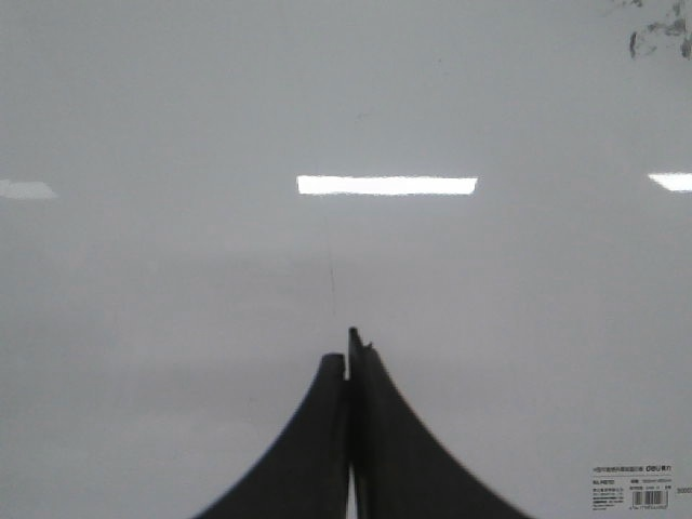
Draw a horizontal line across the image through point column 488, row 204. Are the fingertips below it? Yes.
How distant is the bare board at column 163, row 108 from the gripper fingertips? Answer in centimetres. I'd put it at 25.2 centimetres.
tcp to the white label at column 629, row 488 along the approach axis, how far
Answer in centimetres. Around 14.5 centimetres to go.
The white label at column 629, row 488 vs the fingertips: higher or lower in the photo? The white label at column 629, row 488 is lower in the photo.
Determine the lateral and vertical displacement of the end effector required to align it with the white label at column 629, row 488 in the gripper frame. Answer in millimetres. The gripper should go 162 millimetres to the right and 169 millimetres down.
